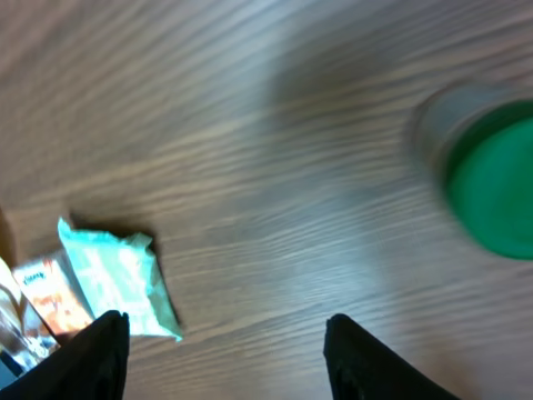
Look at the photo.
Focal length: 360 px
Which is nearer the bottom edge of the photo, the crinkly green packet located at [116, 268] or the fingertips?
The fingertips

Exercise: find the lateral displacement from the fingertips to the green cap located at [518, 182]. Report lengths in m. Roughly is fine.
Right by 0.12m

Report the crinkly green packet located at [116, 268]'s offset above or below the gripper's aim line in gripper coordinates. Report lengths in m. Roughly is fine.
Down by 0.10m

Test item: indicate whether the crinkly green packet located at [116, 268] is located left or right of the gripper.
Left

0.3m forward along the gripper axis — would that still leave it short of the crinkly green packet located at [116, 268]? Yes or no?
No

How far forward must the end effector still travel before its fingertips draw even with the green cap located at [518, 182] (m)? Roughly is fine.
About 0.07m

